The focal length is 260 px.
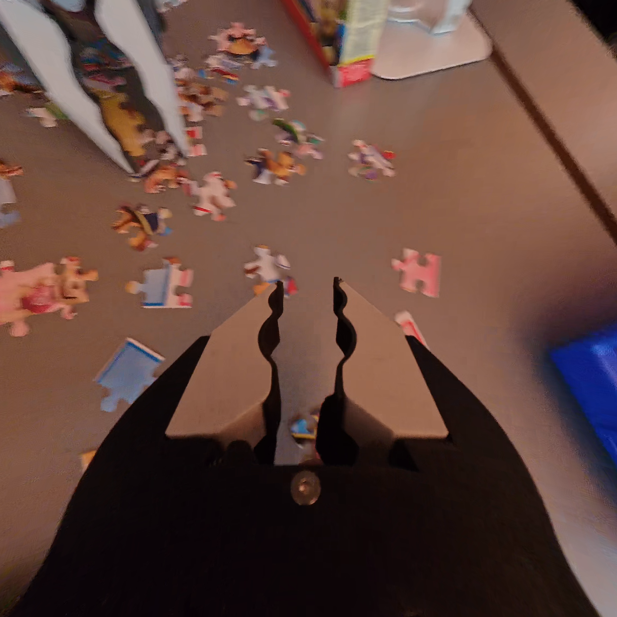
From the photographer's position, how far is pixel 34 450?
0.177 meters

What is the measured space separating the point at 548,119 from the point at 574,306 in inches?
8.93

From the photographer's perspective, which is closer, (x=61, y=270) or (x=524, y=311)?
(x=61, y=270)

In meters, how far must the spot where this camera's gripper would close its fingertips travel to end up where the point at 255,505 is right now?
0.117

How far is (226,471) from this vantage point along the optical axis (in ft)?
0.170

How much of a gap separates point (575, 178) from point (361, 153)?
0.238 m

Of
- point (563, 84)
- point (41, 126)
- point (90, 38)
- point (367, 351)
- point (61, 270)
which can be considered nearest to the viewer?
point (367, 351)

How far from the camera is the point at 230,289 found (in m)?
0.218

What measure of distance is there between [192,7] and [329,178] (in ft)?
0.860

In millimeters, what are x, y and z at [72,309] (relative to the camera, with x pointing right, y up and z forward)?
(-184, -1, 202)

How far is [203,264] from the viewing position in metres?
0.221

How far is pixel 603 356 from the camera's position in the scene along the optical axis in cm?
17.6

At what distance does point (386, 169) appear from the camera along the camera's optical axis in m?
0.262

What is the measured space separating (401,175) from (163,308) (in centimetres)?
25.6

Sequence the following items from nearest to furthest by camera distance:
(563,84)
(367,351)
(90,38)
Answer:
(367,351) < (90,38) < (563,84)

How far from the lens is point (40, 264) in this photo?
20.8cm

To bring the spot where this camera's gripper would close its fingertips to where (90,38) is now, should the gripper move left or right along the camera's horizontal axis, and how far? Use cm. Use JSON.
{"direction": "left", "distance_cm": 22.4}

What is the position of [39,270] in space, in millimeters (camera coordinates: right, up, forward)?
(-214, 31, 206)

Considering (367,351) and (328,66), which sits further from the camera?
(328,66)

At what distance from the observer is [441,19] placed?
0.295 m

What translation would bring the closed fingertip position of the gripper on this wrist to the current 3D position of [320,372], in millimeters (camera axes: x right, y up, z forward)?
(9, -66, 56)

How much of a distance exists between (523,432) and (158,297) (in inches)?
12.45

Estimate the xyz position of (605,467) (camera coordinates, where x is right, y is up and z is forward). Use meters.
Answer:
(0.241, -0.129, 0.210)

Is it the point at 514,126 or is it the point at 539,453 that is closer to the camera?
the point at 539,453

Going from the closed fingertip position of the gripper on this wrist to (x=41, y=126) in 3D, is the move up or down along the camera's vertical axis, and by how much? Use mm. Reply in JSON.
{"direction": "up", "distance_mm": 151}

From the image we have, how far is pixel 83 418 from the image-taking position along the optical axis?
0.185m

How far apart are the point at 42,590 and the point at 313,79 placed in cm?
38.4
